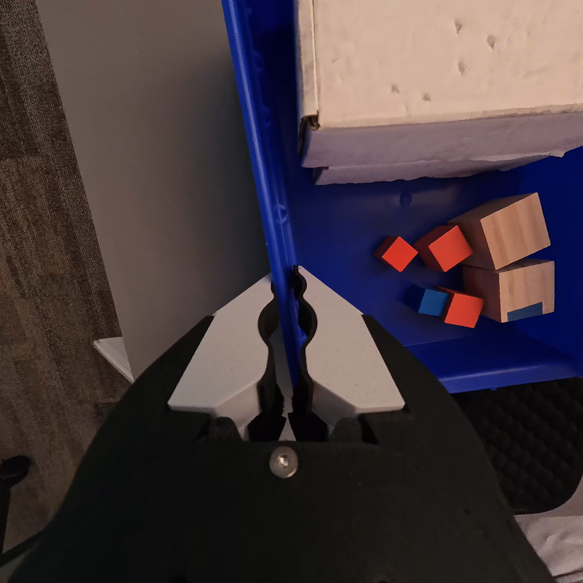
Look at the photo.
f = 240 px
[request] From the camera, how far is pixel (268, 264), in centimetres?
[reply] 21.5 centimetres or so.
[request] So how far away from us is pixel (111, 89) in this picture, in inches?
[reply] The camera is 7.3 inches from pixel (111, 89).
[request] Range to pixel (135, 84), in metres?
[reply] Depth: 0.185 metres.
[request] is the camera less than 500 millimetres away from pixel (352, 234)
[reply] yep
